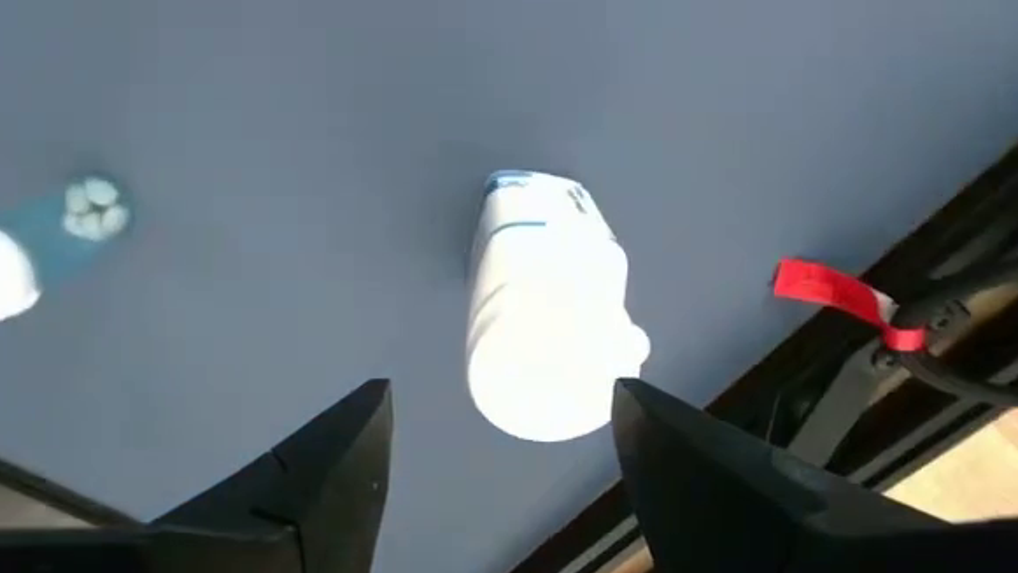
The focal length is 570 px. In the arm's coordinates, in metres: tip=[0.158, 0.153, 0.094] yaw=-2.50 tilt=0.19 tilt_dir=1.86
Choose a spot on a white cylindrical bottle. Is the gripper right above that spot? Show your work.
White cylindrical bottle: at (545, 325)
Going straight down, the gripper lands at: (518, 341)
Offset right in the image ~ 0.006 m
Offset up in the image ~ 0.004 m
Image right, in the arm's axes = (cos(yaw), sin(yaw)) = (cos(-2.50), sin(-2.50)) = (-0.801, -0.598)
Image up, in the arm's axes = (-sin(yaw), cos(yaw)) = (0.598, -0.801)
Move = offset right * image right + offset up * image up = 0.006 * (-0.801, -0.598) + 0.004 * (0.598, -0.801) = (-0.002, -0.007) m
New position = tip + move = (0.158, 0.153) + (-0.002, -0.007) = (0.156, 0.146) m
Length of the move = sqrt((-0.002)**2 + (-0.007)**2) = 0.007 m
Lined up (within 0.02 m)? 0.007 < 0.02, so yes
